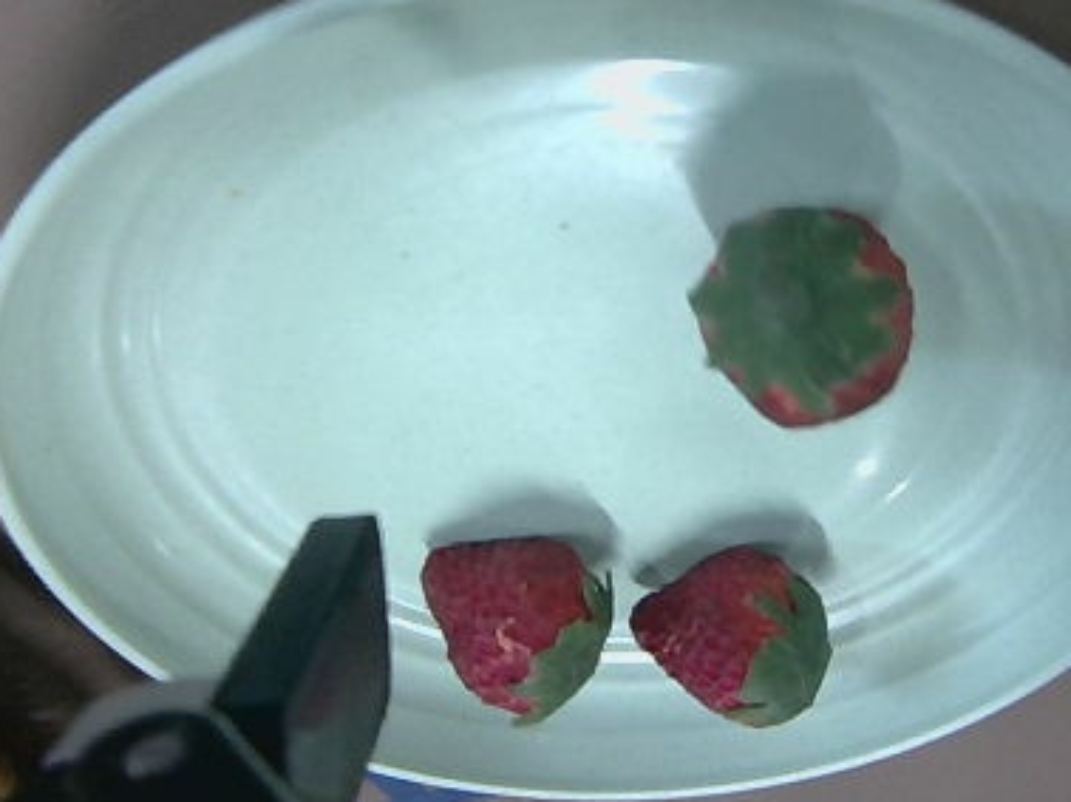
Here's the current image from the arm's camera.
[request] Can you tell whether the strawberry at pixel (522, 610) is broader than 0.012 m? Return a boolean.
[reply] true
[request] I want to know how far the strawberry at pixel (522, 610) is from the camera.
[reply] 0.235 m
